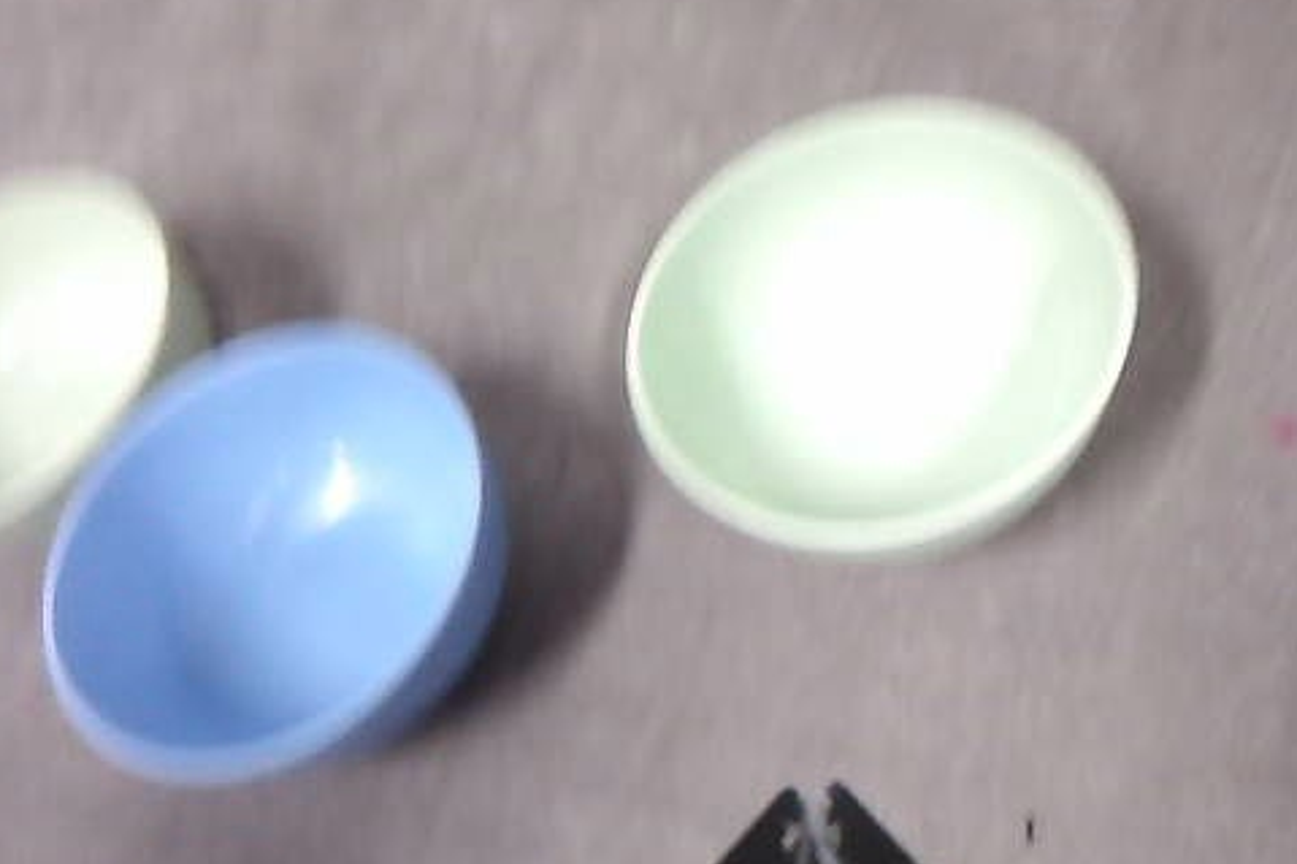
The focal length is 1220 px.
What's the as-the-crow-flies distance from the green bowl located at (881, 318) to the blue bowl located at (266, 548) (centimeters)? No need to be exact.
My estimate is 21cm.
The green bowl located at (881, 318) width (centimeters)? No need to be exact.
Just about 14cm.
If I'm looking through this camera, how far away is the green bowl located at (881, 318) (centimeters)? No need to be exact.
Maybe 38cm.
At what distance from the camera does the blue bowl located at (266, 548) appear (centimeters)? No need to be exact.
About 40cm from the camera.
